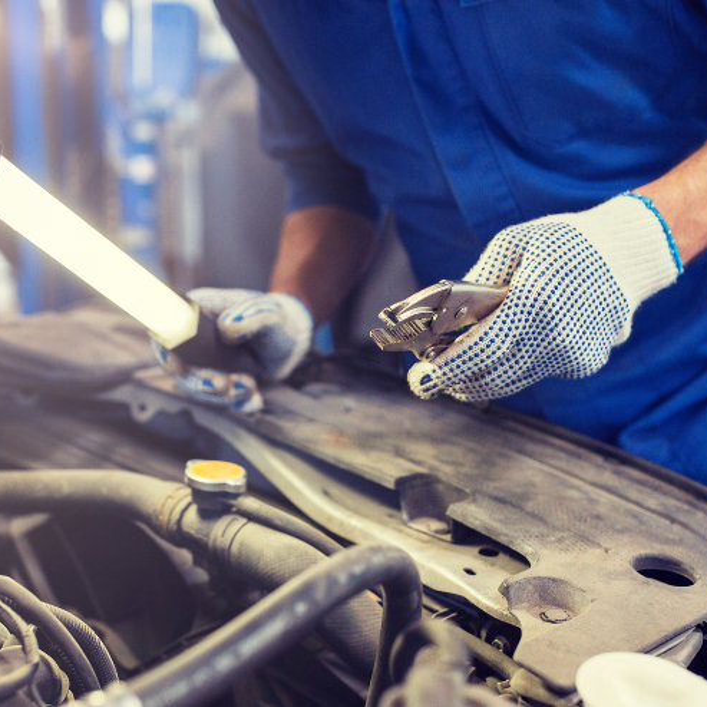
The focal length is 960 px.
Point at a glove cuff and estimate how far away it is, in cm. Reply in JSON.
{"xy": [633, 245], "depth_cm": 65.6}
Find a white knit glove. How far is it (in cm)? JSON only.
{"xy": [555, 299], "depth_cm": 61.3}
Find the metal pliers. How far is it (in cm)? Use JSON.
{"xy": [435, 317], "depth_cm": 60.8}
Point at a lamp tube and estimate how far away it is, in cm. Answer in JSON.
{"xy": [89, 255], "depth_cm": 63.2}
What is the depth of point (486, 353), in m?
0.622
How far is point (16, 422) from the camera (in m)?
0.896
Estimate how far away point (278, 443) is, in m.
0.760
